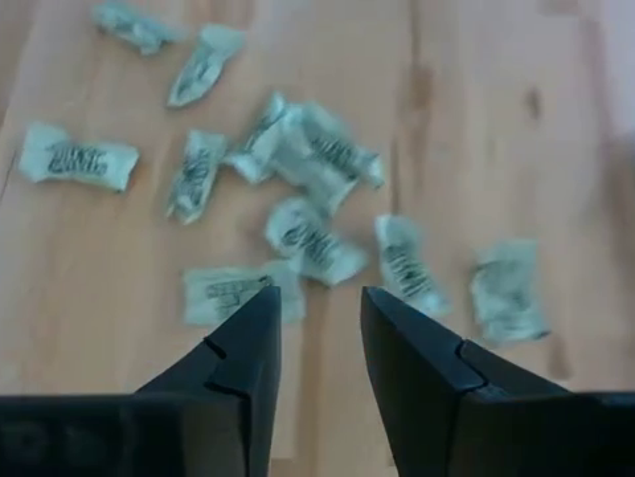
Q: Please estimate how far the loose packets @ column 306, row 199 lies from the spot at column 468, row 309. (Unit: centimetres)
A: 9.9 centimetres
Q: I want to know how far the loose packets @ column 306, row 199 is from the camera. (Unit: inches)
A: 8.9 inches
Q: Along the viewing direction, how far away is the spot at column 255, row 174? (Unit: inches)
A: 8.8 inches
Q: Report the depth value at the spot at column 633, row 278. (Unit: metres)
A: 0.234 metres
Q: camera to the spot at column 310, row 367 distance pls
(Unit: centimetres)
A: 20.8 centimetres
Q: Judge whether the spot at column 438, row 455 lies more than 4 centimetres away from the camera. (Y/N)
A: Y
